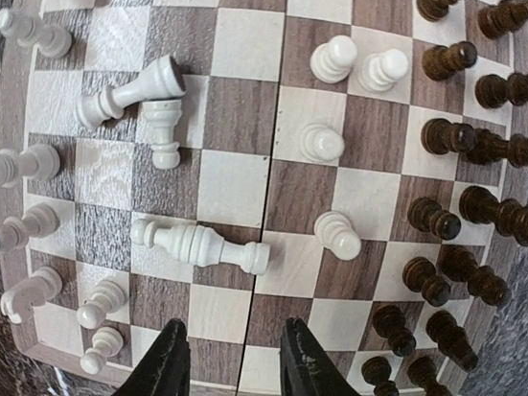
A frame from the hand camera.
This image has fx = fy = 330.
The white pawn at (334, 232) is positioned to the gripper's right.
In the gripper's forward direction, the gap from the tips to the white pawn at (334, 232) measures 1.3 inches.
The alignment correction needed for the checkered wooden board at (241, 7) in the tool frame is 0.1 inches to the right and 3.7 inches up.
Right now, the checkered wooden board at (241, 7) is 4.9 inches from the gripper tips.
